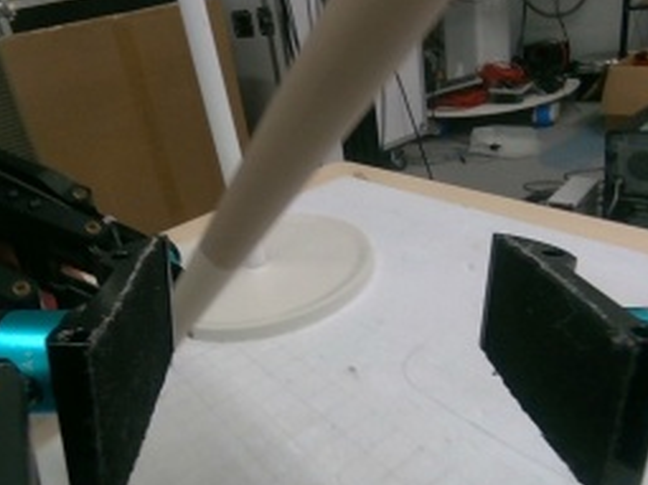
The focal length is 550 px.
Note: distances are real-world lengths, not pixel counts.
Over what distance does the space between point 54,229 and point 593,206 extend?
1.833m

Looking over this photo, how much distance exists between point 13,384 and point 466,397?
0.309m

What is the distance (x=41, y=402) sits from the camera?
6.8cm

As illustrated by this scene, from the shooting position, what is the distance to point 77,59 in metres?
1.556

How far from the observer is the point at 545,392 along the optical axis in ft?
0.282

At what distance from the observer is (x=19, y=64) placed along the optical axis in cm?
146.9

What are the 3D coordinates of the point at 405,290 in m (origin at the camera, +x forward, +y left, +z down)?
(0.449, -0.064, 0.039)

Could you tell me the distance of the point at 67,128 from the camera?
1579 mm

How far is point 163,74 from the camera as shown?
5.645 ft

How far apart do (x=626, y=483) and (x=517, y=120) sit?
296.6 cm

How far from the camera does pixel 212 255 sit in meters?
0.154

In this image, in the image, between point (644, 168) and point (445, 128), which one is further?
point (445, 128)

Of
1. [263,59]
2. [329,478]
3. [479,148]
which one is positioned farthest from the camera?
[479,148]

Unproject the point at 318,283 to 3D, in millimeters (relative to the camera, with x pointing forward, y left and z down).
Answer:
(458, 5, 34)

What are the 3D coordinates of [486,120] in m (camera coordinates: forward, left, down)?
(2.845, -0.799, -0.605)

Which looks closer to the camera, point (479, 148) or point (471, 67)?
point (479, 148)

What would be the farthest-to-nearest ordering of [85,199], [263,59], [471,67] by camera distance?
1. [471,67]
2. [263,59]
3. [85,199]

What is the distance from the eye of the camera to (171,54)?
172.3cm

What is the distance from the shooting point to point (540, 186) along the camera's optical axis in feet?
7.187

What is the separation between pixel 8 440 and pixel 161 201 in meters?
1.843

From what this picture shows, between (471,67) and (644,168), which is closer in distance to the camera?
(644,168)

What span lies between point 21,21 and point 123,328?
74.49 inches

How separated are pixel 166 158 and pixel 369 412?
63.00 inches
